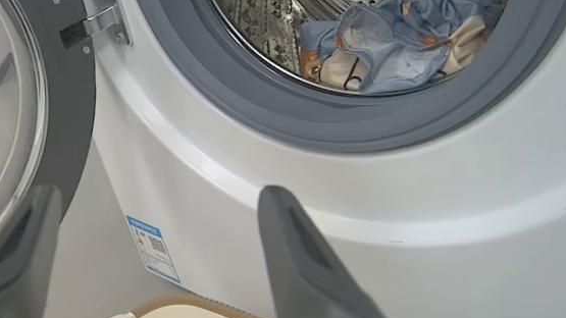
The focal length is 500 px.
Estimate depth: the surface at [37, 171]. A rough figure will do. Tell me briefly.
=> 412mm, roughly.
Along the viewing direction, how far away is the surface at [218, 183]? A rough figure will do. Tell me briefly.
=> 483mm or so.
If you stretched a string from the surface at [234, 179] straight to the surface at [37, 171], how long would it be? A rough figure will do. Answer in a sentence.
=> It comes to 185mm.
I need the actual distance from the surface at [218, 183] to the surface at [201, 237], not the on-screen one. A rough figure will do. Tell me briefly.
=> 101mm
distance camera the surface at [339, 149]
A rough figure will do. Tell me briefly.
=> Around 412mm.
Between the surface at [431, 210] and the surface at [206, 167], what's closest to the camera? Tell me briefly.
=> Closer: the surface at [431, 210]
